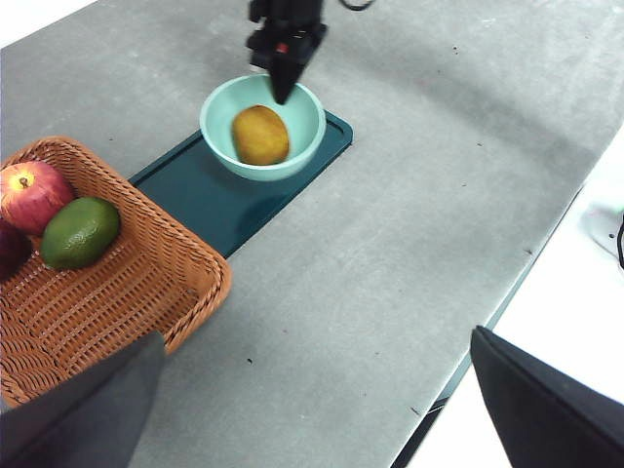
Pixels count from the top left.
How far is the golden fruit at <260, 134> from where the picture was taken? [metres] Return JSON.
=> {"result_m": 0.50}
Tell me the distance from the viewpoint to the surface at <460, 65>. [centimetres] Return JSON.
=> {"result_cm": 66}
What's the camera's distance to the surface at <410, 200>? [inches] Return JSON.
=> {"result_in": 21}
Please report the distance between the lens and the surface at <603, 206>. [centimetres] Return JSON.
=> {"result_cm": 52}
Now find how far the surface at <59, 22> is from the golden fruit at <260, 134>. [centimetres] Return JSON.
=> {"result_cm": 47}
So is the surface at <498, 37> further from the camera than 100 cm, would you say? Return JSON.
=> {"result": false}
